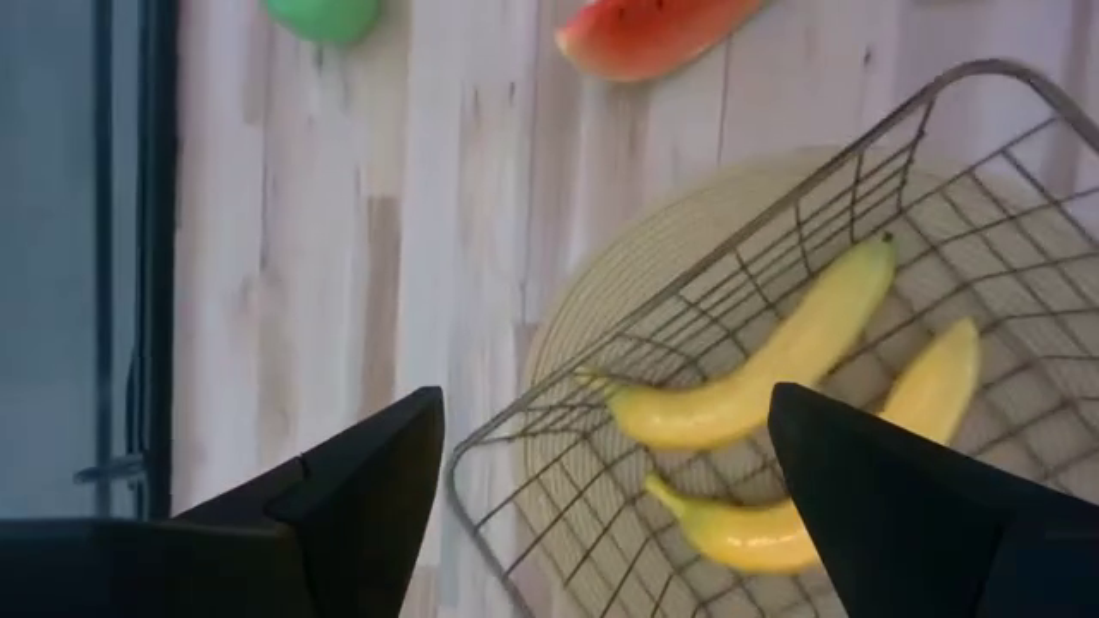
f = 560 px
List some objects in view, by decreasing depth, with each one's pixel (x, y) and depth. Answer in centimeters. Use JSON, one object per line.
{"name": "round woven placemat", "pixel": [617, 550], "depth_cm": 36.4}
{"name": "black wire basket", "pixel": [984, 181], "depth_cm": 29.5}
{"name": "red watermelon slice", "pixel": [612, 40], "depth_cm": 29.2}
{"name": "yellow banana", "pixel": [833, 313], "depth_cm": 28.3}
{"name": "yellow banana", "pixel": [935, 392], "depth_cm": 27.0}

